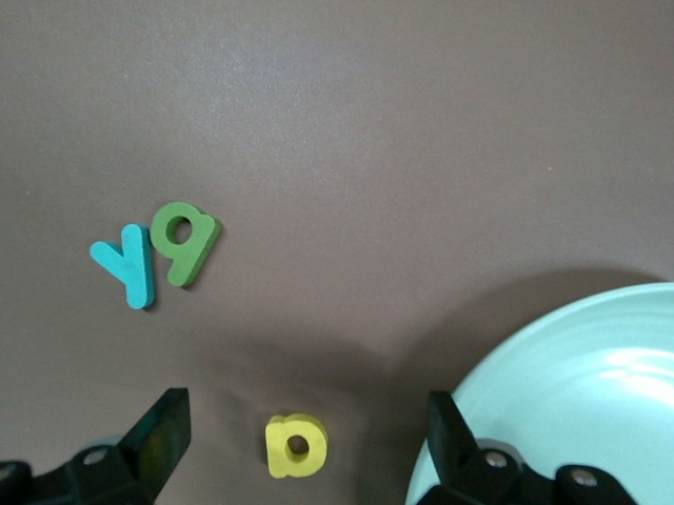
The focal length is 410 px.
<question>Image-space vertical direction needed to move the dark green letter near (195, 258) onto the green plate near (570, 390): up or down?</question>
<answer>Down.</answer>
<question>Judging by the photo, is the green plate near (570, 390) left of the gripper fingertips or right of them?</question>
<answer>Right.</answer>
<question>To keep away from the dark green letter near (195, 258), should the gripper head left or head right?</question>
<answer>Right.</answer>
